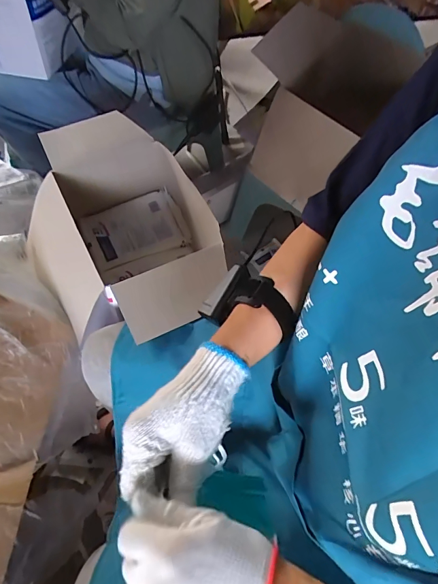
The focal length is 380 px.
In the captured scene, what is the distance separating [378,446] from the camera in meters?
0.267

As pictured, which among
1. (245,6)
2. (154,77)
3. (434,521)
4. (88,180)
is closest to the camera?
(434,521)

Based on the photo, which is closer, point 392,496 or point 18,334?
point 392,496

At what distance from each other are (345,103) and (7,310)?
39.53 inches

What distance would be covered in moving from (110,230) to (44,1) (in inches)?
20.63

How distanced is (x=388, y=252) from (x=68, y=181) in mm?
609

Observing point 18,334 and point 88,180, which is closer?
point 18,334

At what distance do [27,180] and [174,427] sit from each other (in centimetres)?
102.7

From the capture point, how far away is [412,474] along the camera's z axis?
0.780ft

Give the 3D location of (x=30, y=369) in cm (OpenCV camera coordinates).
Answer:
(-27.9, 11.5, 56.2)

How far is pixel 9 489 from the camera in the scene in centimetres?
50.9

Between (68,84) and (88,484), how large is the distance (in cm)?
94.9

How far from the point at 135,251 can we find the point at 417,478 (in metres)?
0.626

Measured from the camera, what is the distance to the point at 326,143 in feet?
3.645

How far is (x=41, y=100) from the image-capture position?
0.921m

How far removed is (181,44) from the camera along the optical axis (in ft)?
3.186

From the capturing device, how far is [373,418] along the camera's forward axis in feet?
0.909

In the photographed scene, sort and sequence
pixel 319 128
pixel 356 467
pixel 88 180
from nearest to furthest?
1. pixel 356 467
2. pixel 88 180
3. pixel 319 128

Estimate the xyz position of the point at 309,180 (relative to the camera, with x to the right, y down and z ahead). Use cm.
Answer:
(28.1, -34.6, 117.2)

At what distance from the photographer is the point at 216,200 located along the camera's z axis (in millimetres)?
1139

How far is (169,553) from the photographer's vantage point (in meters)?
0.256

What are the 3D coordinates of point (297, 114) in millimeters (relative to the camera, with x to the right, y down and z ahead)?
(206, -466, 993)

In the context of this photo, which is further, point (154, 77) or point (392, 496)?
point (154, 77)
